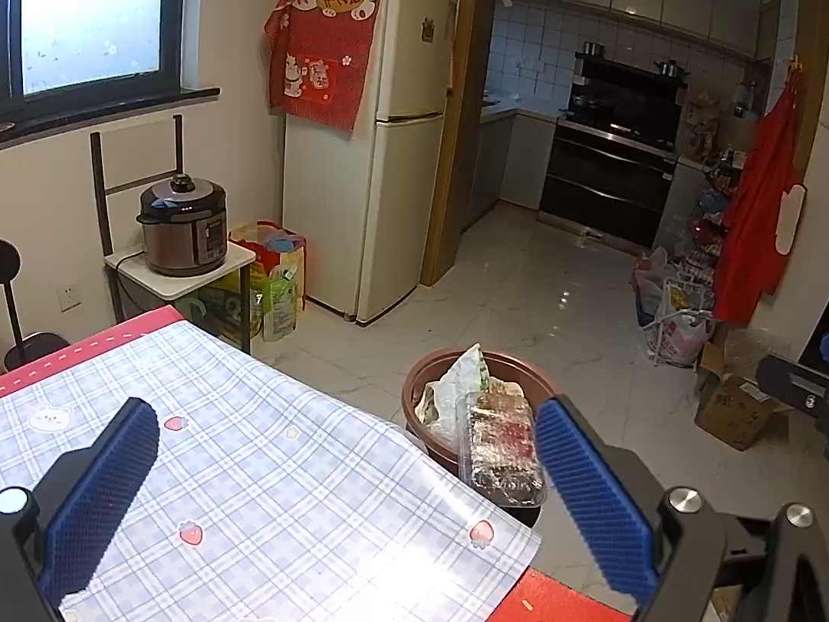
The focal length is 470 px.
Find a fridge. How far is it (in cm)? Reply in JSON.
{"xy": [358, 193], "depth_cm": 176.8}
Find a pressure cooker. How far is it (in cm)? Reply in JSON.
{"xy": [179, 218], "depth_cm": 130.2}
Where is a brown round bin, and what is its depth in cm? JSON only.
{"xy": [537, 387], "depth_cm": 71.5}
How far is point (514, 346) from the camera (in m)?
1.971
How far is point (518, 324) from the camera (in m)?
2.117
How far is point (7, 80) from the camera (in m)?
1.084
